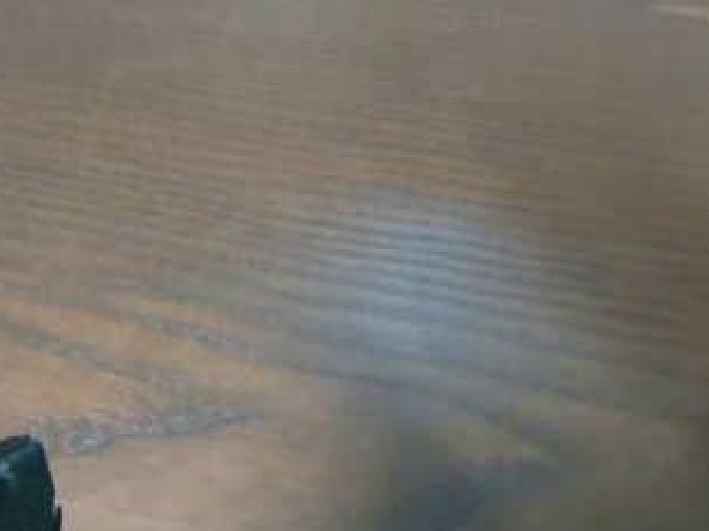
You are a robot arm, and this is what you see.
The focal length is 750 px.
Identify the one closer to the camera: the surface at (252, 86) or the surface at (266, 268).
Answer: The surface at (266, 268).
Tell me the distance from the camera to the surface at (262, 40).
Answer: 10.4 in.
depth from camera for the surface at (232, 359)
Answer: 8.2 in.
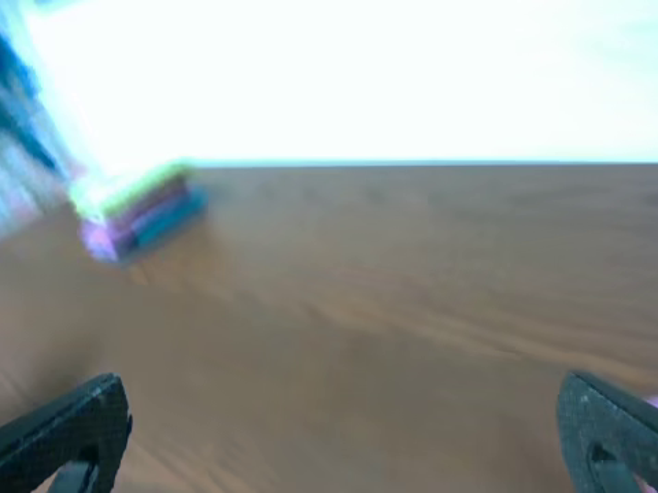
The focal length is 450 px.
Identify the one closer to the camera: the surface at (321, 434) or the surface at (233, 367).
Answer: The surface at (321, 434).
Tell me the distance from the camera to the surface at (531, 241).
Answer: 17.7 in.
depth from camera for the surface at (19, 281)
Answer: 26.5 in.
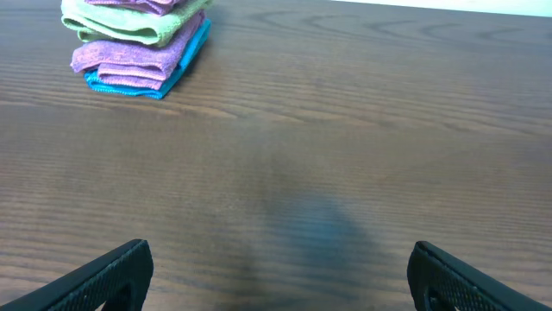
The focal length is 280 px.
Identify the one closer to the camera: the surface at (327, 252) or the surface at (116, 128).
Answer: The surface at (327, 252).
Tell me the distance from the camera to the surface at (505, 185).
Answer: 10.8 in.
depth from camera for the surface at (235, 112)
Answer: 12.4 in.
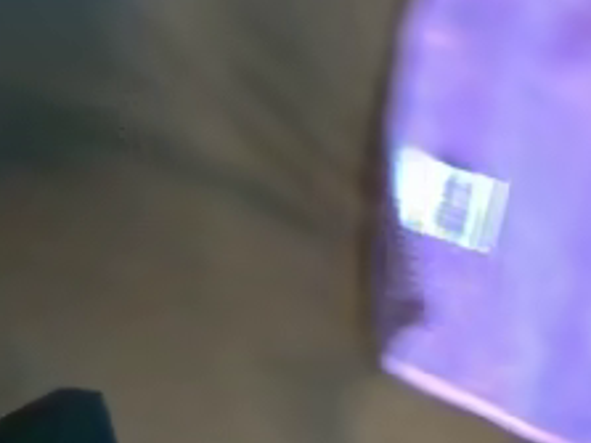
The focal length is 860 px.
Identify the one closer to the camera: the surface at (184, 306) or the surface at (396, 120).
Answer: The surface at (184, 306).
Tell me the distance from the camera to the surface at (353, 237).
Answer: 9.1 in.
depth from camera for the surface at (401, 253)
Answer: 9.6 in.
